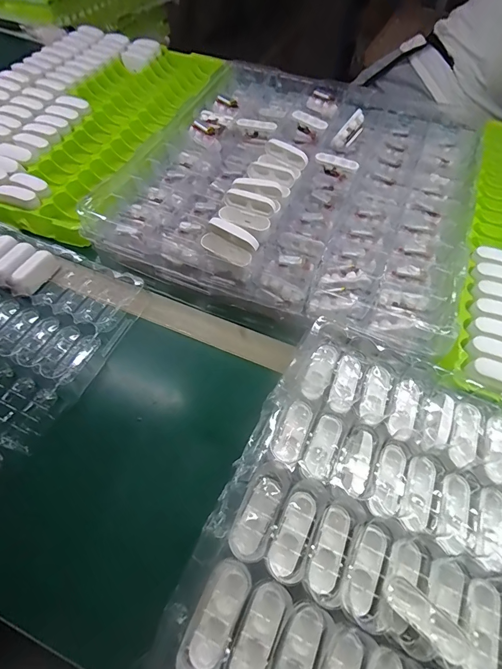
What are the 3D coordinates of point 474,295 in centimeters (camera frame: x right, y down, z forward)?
(28.7, -5.1, 45.5)

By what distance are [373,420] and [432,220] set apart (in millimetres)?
320

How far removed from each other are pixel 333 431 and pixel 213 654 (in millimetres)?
196

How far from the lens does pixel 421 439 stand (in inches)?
13.43

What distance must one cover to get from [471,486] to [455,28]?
0.882m

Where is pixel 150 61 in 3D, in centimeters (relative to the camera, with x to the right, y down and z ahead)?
(-20.8, -56.7, 73.5)

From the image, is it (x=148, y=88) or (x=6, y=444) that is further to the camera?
(x=148, y=88)

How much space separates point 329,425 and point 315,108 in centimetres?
54.1

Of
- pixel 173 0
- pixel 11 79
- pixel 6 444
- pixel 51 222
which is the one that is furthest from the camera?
pixel 173 0

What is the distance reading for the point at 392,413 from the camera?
352mm

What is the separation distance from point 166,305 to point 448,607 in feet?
1.318

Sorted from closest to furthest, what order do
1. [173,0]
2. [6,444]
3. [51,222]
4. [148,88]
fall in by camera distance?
1. [6,444]
2. [51,222]
3. [148,88]
4. [173,0]

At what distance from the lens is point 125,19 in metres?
1.058

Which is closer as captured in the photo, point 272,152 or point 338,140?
point 272,152

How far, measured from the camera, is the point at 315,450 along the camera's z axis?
13.22 inches

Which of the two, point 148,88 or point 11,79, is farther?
point 148,88

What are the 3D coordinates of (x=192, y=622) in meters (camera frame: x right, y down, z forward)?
(-0.042, 0.205, 0.253)

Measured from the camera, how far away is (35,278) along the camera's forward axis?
1.471ft

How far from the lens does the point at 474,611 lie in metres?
0.270

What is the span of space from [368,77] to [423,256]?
623 millimetres

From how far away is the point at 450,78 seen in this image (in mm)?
746

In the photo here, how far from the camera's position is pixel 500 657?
25.6cm

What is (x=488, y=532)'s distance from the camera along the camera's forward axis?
30.3 centimetres
